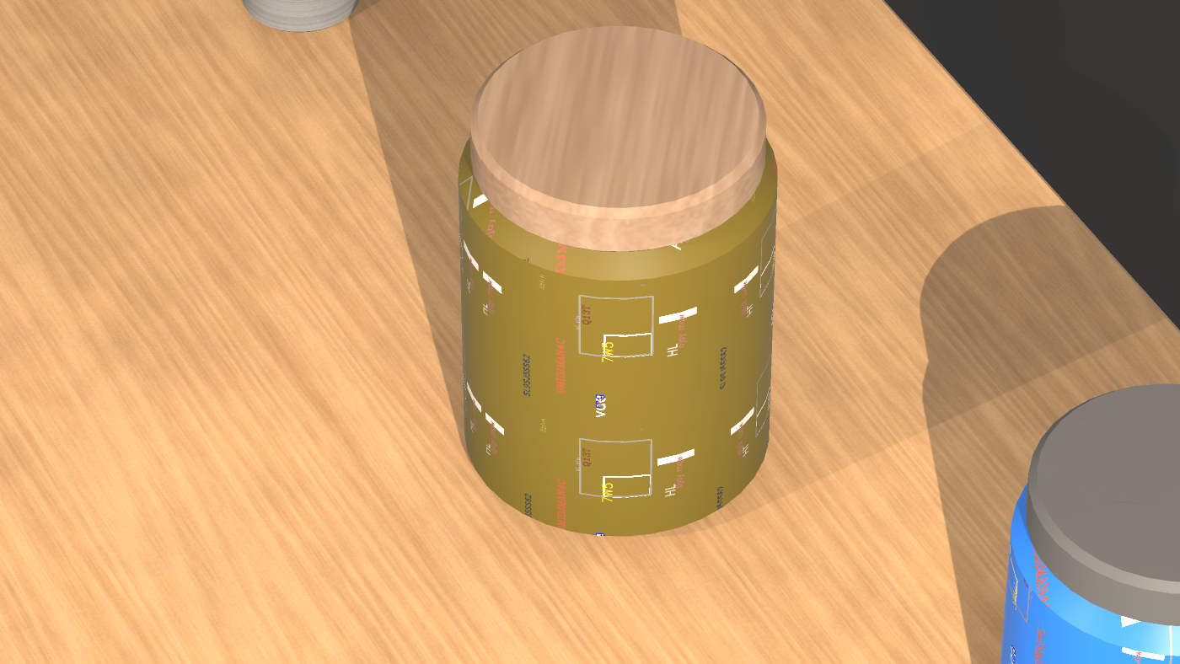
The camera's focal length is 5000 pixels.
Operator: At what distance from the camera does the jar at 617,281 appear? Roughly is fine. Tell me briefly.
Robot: The jar at 617,281 sits 1.3 m from the camera.
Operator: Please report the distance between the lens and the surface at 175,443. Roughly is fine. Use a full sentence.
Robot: The distance from the camera to the surface at 175,443 comes out to 1.4 m.
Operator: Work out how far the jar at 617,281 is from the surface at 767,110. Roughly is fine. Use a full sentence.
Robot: From the jar at 617,281 to the surface at 767,110 it is 0.2 m.
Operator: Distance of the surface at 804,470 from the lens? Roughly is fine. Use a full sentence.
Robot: The picture puts the surface at 804,470 at a depth of 1.4 m.
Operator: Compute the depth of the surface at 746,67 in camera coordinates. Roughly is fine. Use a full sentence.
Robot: From where the picture was taken, the surface at 746,67 is about 1.5 m away.
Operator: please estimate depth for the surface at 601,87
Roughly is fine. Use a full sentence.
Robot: The surface at 601,87 has a depth from the camera of 1.3 m.
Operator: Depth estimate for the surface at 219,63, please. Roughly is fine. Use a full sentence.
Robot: Along the camera's viewing axis, the surface at 219,63 is 1.5 m out.
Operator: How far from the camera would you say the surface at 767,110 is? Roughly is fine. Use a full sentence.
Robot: In this image, the depth of the surface at 767,110 is roughly 1.5 m.
